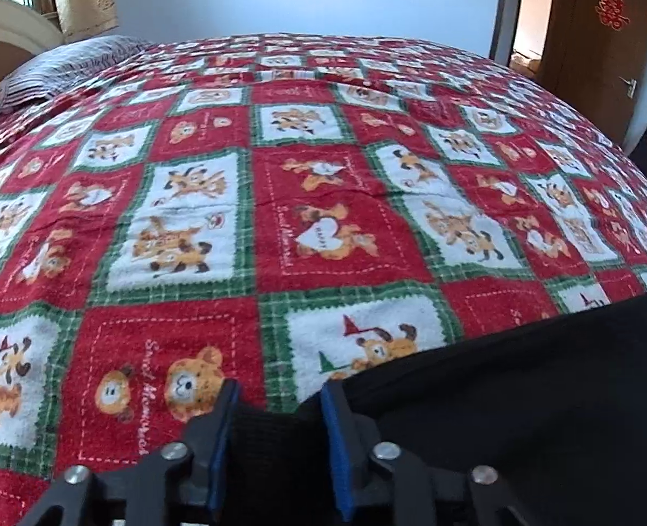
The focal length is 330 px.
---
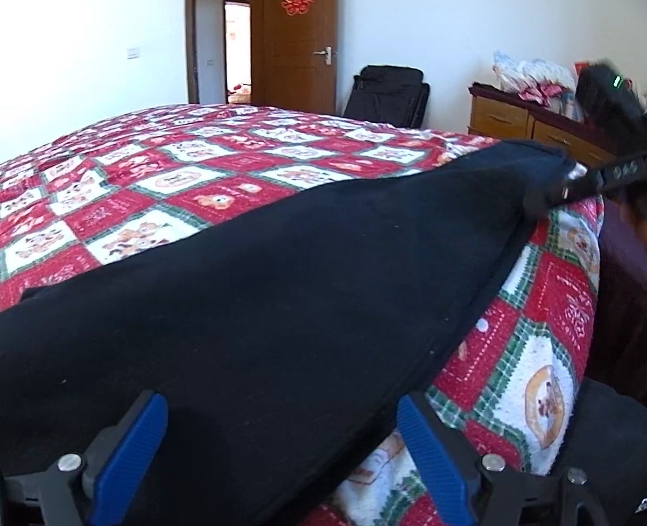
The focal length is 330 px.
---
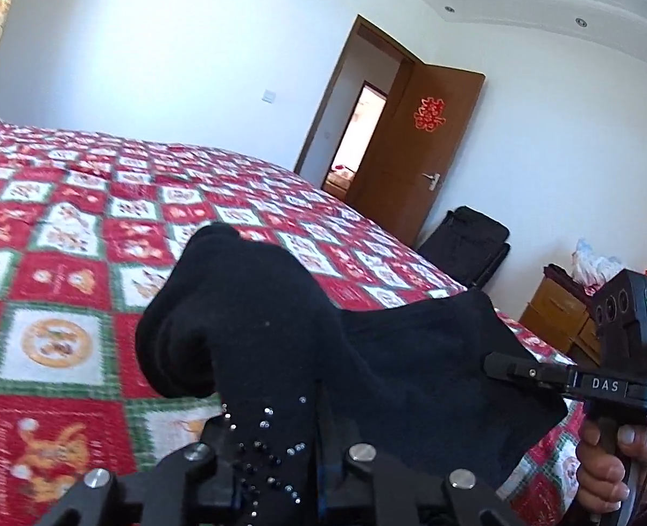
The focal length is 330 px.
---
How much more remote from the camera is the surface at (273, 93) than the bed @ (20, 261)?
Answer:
Roughly 202.9 cm
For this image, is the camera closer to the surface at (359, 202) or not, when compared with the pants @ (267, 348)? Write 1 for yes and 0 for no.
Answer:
0
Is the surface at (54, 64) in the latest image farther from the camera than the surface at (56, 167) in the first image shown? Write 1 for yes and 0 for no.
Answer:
1
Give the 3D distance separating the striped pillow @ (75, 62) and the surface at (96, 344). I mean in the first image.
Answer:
Roughly 93.4 cm
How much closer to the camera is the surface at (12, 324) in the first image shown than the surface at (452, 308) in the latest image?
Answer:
11.4 cm
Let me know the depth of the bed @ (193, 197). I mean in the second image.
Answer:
Roughly 28.2 cm
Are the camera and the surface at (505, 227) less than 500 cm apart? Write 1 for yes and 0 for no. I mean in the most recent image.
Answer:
1
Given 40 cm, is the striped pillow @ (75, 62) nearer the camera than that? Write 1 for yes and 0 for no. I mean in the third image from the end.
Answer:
0
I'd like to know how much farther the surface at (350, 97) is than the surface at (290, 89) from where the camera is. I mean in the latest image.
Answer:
Roughly 202.0 cm
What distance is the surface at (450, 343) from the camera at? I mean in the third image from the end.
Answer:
Roughly 14.6 cm
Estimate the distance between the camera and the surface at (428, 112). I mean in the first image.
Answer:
Roughly 39.4 cm
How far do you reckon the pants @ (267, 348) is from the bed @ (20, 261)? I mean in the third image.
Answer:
Roughly 29.1 cm
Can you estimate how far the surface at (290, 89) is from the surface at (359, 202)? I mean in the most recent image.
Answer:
Roughly 131.1 cm
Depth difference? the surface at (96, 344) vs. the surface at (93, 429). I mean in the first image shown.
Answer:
Roughly 2.8 cm
